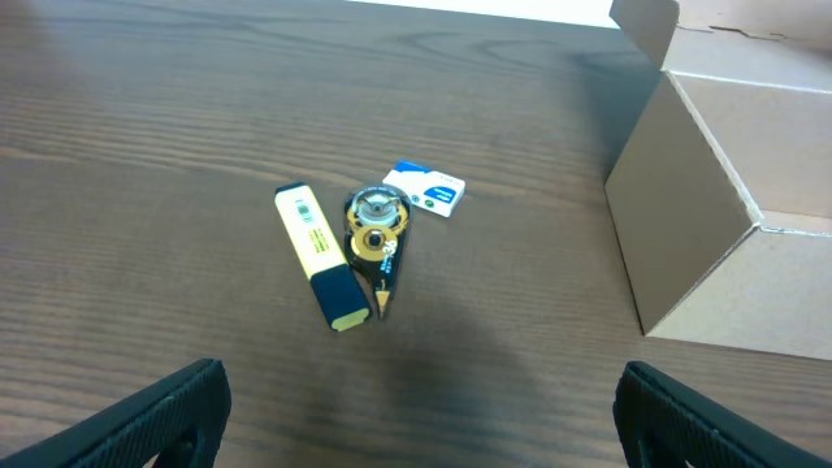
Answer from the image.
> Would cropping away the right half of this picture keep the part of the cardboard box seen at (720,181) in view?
no
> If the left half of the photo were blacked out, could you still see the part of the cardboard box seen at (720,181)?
yes
